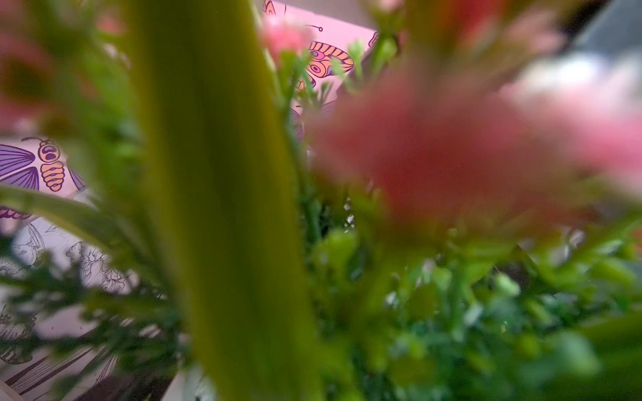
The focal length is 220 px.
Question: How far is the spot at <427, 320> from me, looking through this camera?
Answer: 2.8 inches

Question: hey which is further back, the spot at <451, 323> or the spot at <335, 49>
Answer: the spot at <335, 49>

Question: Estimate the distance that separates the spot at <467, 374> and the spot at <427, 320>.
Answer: 0.7 inches

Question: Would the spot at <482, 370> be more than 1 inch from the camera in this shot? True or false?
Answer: true

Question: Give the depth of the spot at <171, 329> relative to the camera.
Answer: 2.8 inches

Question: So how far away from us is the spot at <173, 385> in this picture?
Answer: 3.1 inches

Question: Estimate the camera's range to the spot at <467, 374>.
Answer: 2.6 inches

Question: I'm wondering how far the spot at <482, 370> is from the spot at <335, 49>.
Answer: 21.9 inches

